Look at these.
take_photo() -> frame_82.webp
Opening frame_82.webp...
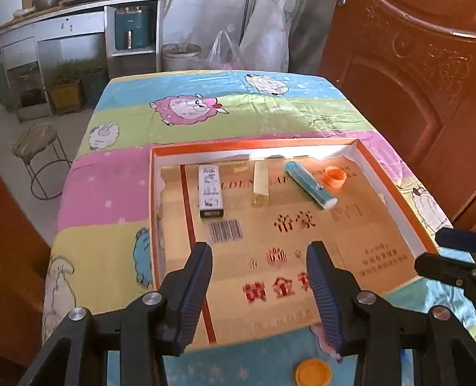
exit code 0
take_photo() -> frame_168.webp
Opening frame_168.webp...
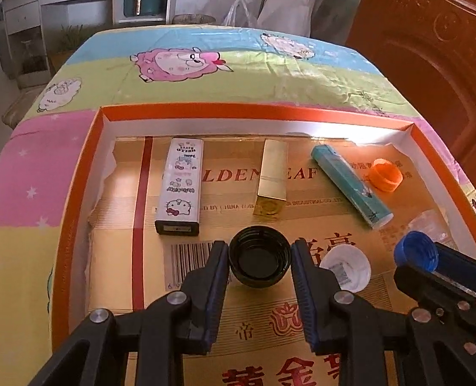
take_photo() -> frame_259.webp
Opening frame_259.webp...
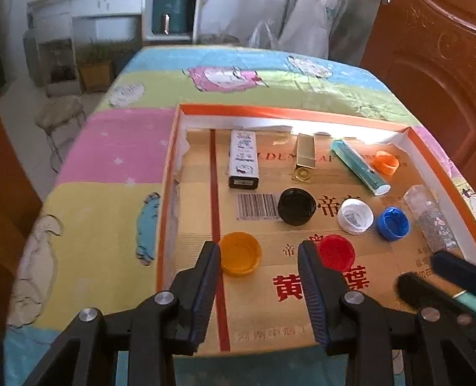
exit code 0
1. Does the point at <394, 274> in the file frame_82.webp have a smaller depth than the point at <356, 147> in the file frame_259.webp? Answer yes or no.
yes
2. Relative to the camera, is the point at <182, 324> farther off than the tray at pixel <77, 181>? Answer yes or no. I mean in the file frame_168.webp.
no
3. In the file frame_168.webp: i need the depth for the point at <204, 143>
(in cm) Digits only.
20.1
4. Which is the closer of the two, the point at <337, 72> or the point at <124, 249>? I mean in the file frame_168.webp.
point at <124, 249>
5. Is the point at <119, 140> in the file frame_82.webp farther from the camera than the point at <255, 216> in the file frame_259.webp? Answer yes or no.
yes
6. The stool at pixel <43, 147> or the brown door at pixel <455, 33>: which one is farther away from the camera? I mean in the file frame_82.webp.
stool
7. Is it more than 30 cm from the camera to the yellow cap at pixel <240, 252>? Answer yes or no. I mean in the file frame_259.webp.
no
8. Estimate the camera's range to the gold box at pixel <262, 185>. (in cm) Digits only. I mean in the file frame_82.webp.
29.1
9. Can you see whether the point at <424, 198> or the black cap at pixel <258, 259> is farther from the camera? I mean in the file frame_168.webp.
point at <424, 198>
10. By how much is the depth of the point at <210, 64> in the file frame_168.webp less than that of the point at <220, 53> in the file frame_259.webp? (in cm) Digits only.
16.8
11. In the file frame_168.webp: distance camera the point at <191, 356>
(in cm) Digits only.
11.0
